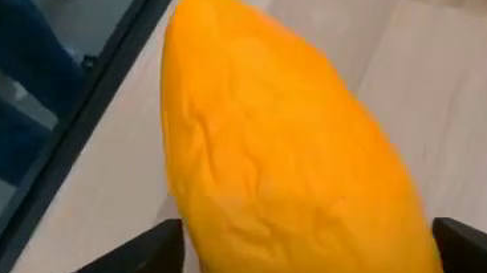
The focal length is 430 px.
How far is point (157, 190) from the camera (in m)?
0.15
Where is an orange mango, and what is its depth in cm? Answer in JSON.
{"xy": [295, 207], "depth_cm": 7.7}
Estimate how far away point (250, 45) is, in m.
0.10
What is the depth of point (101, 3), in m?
1.39
